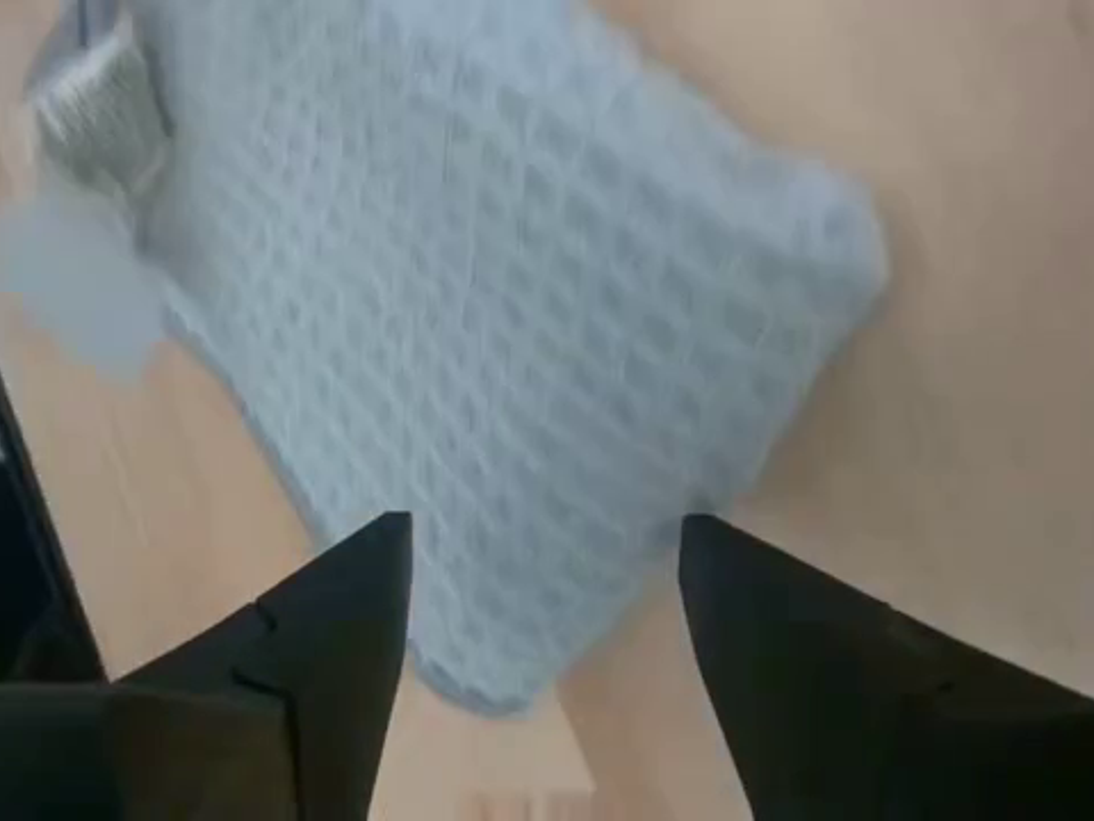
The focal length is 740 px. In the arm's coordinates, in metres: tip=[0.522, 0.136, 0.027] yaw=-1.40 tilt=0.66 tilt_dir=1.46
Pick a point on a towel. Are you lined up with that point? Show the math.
Towel: pixel (497, 320)
Where the gripper would land if lowered vertically: (640, 498)
Gap right in the picture: about -0.029 m
Gap up in the picture: about 0.030 m
Picture right, in the arm's axes = (cos(yaw), sin(yaw)) = (cos(-1.40), sin(-1.40)) = (0.170, -0.985)
Picture up, in the arm's axes = (-sin(yaw), cos(yaw)) = (0.985, 0.170)
Move = gap right * picture right + gap up * picture up = -0.029 * (0.170, -0.985) + 0.030 * (0.985, 0.170) = (0.025, 0.034) m
New position = tip + move = (0.522, 0.136) + (0.025, 0.034) = (0.547, 0.170) m
Length of the move = sqrt(0.025^2 + 0.034^2) = 0.042 m
Lined up (within 0.02 m)? 0.042 >= 0.02, so no
